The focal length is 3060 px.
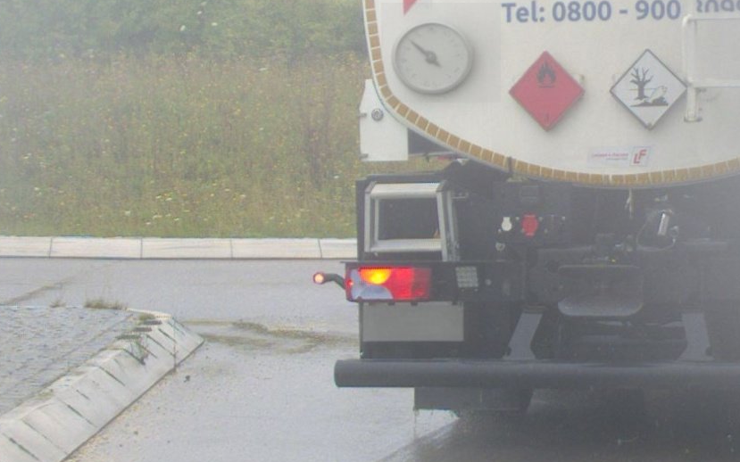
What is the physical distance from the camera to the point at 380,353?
12885mm

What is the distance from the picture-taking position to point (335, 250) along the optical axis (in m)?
13.0

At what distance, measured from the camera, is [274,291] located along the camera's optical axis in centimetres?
1293

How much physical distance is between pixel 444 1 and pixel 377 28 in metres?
0.33

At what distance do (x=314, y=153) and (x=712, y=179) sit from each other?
5.53 feet

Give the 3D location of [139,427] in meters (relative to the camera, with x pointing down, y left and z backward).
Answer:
(0.90, 1.06, -14.23)

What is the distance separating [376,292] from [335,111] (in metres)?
0.78

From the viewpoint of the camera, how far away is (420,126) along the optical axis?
13.0 metres

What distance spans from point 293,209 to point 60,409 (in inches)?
55.4

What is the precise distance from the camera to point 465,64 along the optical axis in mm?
12974

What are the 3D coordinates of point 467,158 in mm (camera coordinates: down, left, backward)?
(-307, -412, -13000)

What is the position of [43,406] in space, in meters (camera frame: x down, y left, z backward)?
(0.74, 1.38, -13.03)

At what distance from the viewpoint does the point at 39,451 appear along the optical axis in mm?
12434

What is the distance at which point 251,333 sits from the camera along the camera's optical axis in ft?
42.5

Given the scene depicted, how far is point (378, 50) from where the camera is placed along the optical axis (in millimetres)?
13180

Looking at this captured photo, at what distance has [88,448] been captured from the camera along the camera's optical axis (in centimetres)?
1315
